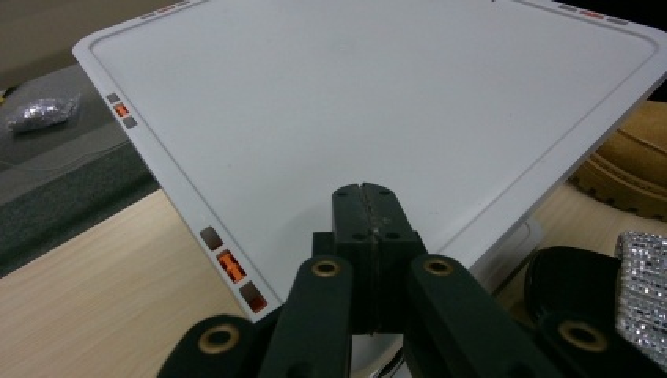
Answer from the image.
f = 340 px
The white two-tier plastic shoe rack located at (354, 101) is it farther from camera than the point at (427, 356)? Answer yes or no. yes
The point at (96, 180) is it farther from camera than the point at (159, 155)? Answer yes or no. yes
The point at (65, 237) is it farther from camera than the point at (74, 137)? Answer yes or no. no
